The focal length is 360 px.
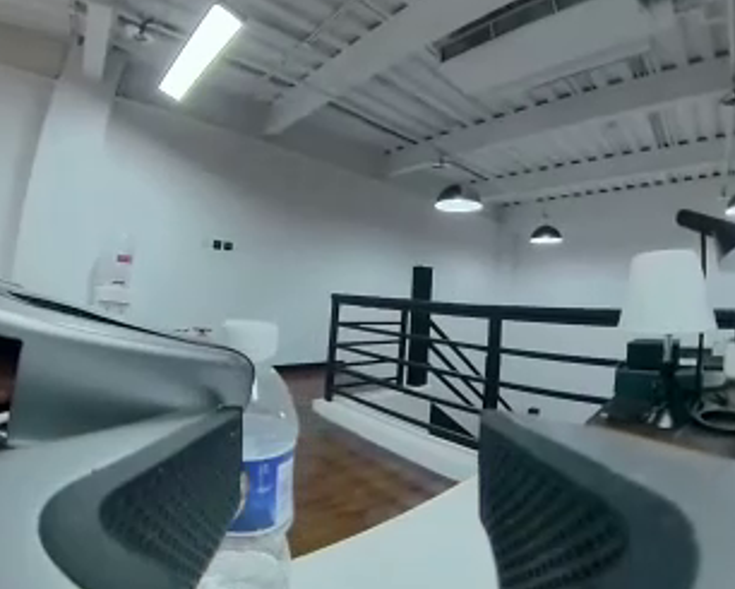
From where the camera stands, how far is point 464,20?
1.69 metres

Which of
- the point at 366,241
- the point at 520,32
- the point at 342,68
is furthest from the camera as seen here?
the point at 366,241

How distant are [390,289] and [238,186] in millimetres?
2256

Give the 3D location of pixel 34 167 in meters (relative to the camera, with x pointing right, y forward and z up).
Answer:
(-2.672, 2.149, 0.903)

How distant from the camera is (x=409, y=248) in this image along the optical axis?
15.663ft

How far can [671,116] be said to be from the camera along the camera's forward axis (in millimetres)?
2730

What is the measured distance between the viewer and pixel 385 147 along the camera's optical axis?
434.6 centimetres

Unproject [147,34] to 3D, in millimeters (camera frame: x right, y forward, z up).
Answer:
(-1355, 1635, 1526)

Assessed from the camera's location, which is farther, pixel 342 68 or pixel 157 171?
pixel 157 171

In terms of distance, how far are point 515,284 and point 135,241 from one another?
16.242ft

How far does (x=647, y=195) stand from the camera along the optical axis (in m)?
4.06

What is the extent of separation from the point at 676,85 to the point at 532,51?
1443mm

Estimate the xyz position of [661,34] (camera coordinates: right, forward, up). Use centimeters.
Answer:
(215.4, 175.7, 174.6)

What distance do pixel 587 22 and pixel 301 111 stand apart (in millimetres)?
2378

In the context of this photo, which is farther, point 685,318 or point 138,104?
point 138,104

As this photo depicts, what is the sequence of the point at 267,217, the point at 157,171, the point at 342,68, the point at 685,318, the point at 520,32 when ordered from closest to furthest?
the point at 685,318 → the point at 520,32 → the point at 342,68 → the point at 157,171 → the point at 267,217

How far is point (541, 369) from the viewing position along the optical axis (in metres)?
5.08

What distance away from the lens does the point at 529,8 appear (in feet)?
5.46

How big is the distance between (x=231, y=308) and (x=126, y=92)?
2.28 metres

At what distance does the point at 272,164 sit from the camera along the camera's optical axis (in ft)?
11.59

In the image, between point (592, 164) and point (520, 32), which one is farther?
point (592, 164)

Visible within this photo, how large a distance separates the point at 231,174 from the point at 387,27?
6.732 feet

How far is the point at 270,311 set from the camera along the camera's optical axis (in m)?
3.69
